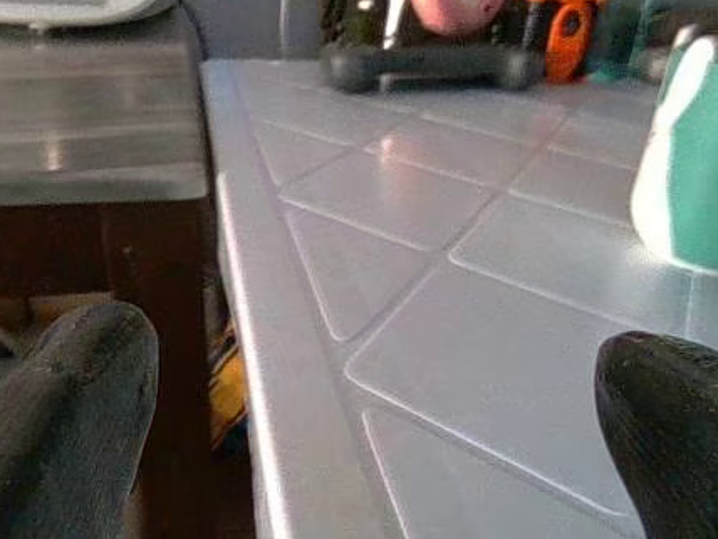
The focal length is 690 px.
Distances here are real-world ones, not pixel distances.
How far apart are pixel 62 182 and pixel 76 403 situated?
347mm

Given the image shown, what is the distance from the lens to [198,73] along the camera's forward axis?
0.64m

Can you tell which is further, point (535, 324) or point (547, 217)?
point (547, 217)

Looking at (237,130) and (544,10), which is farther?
(544,10)

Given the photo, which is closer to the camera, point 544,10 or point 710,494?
point 710,494

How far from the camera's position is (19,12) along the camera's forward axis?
67.0 centimetres

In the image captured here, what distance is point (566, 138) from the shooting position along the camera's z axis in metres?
0.52

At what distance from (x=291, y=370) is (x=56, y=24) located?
603 millimetres

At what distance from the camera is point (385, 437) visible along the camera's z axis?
0.676 ft

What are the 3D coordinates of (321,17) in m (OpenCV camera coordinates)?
(-0.058, -0.379, 1.037)

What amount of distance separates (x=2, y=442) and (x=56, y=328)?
0.089ft

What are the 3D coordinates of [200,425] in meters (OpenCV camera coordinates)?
(-0.124, 0.122, 0.522)

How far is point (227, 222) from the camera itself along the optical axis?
0.34 metres

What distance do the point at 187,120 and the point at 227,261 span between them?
201 mm

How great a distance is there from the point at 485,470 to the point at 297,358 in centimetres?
7.9

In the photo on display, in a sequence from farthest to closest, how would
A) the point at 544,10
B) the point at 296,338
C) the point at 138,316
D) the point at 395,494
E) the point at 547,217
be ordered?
the point at 544,10
the point at 547,217
the point at 296,338
the point at 395,494
the point at 138,316

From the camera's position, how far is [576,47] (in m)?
0.67

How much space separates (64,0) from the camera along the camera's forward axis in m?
0.68

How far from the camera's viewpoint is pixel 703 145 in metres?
0.30

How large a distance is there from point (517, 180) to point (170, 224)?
216 millimetres

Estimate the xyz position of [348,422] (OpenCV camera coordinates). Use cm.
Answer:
(-0.4, 4.8, 21.1)

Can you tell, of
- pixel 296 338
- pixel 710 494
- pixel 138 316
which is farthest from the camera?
pixel 296 338

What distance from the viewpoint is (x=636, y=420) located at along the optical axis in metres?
0.09
